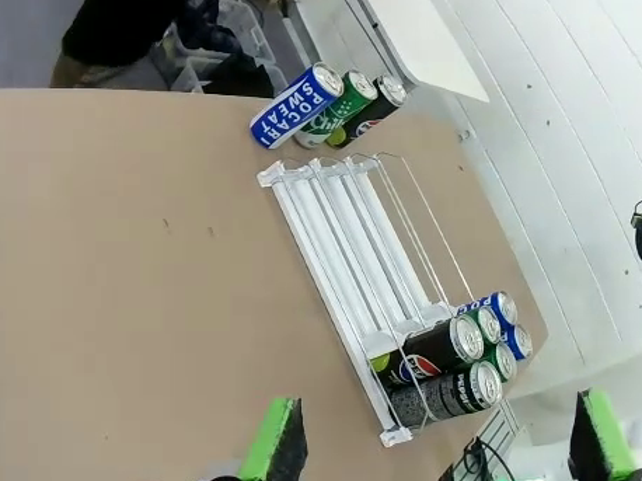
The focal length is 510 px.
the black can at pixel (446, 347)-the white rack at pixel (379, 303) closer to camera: The black can.
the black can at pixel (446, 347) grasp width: 5.4 cm.
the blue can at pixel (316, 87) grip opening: 5.1 cm.
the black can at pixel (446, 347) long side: 13.7 cm.
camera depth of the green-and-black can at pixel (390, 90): 71.2 cm.
